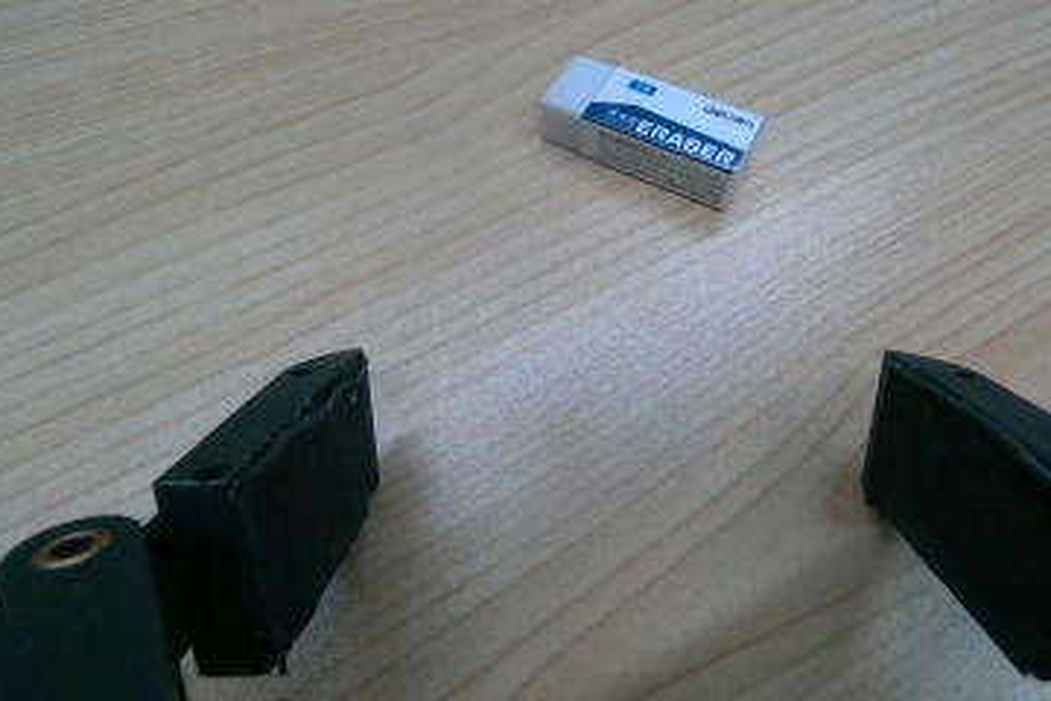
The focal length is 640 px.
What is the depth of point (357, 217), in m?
0.13
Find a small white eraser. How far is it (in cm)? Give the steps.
Location: (667, 135)
Edges: (551, 87), (744, 164)
Span in pixels = sqrt((744 - 551)^2 + (164 - 87)^2) = 208 px
Actual span ≈ 4.3 cm
Distance = focal length * actual span / span in pixels = 640 * 4.3 / 208 = 13.2 cm
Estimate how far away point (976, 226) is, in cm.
12.8
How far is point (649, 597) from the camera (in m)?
0.09
